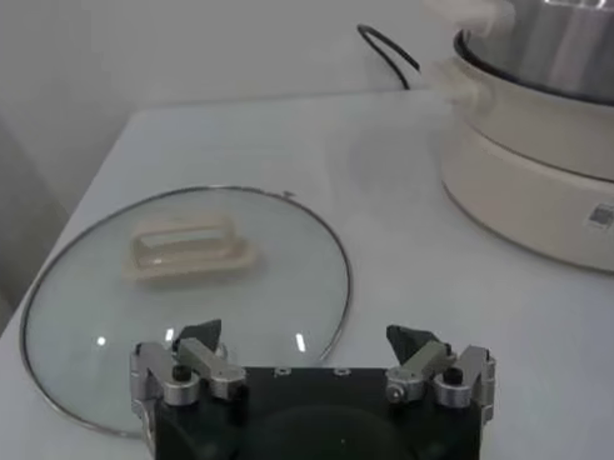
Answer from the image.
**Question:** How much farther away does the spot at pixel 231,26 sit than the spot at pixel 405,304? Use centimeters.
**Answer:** 25.4

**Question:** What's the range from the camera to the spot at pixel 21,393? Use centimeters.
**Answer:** 28.3

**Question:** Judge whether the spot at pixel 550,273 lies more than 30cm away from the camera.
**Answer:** yes

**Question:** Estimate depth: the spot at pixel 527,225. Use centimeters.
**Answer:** 37.2

